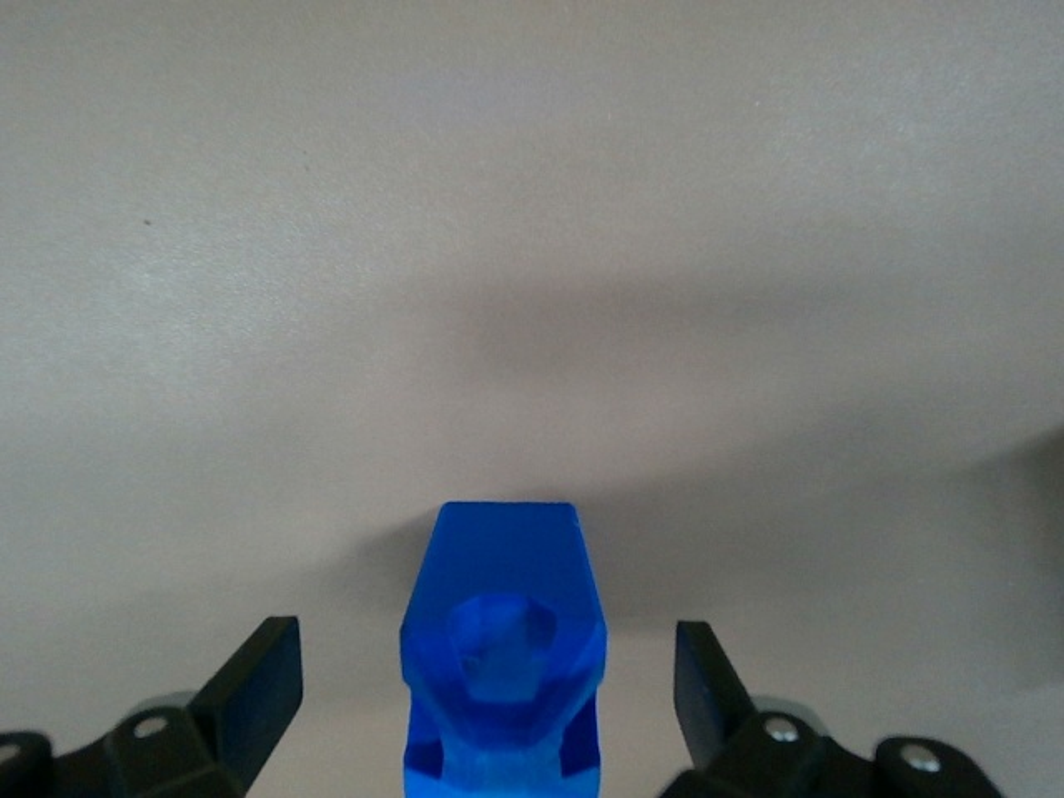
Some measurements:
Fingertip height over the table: 6.5 centimetres.
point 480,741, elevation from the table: 9.1 centimetres.
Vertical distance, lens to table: 20.9 centimetres.
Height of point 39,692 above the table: 0.0 centimetres.
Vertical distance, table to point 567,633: 8.2 centimetres.
